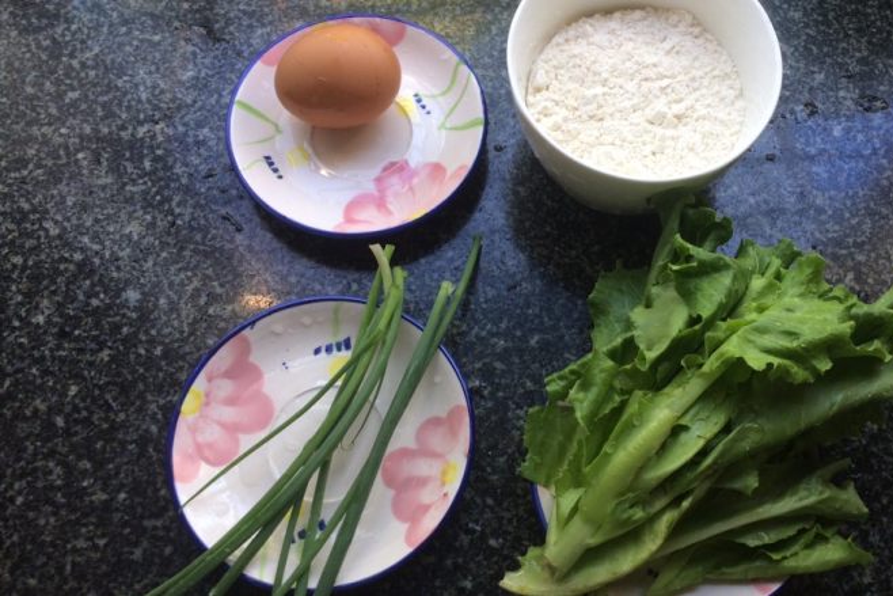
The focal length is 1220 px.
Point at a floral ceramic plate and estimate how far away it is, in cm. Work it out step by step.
Location: (284, 387)
Opposite edges: (181, 401), (466, 471)
Size in pixels = √((466 - 181)² + (471 - 401)²) = 293 px
Real size ≈ 13.0 cm
Depth = focal length · real size / size in pixels = 1220 · 13.0 / 293 = 54.1 cm
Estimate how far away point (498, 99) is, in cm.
60.9
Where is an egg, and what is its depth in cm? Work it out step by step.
Location: (338, 76)
Opposite edges: (276, 83), (399, 69)
Size in pixels = √((399 - 276)² + (83 - 69)²) = 124 px
Real size ≈ 5.7 cm
Depth = focal length · real size / size in pixels = 1220 · 5.7 / 124 = 56.1 cm
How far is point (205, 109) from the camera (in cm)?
60.5
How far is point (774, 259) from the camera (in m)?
0.51
